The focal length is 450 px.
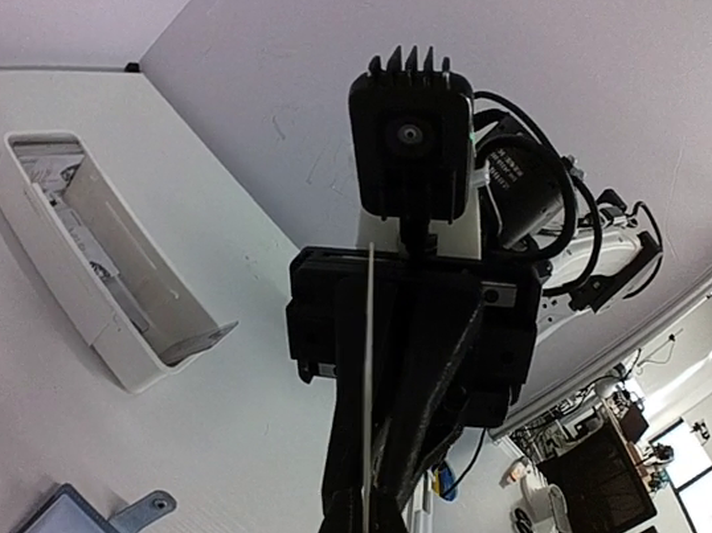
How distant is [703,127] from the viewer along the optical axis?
63.4 cm

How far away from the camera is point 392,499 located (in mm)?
84

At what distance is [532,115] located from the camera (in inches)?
27.23

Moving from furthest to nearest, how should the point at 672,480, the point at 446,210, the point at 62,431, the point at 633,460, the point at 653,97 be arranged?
1. the point at 672,480
2. the point at 633,460
3. the point at 653,97
4. the point at 62,431
5. the point at 446,210

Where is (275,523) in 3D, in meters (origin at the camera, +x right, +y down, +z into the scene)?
(-0.075, 0.238, 0.369)

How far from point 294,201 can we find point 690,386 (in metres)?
5.356

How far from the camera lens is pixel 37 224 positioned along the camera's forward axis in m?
0.316

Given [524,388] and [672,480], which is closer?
[524,388]

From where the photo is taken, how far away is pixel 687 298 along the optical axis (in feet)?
2.385

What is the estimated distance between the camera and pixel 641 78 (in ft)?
2.071

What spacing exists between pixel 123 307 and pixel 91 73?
457mm

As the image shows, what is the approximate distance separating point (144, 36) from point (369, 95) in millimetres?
784

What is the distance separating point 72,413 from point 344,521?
0.306 meters

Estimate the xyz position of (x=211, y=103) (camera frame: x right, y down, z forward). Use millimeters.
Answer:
(-266, -299, 766)

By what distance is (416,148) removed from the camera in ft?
0.429

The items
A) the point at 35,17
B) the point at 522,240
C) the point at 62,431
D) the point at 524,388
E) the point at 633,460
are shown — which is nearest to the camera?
the point at 522,240

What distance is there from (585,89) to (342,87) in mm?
417

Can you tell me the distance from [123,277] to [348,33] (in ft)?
1.763

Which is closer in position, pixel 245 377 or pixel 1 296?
pixel 1 296

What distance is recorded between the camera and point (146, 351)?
313 mm

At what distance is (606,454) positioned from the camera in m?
1.622

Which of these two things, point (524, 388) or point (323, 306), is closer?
point (323, 306)

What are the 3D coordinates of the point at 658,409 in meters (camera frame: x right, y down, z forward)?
(3.461, 1.619, 4.194)
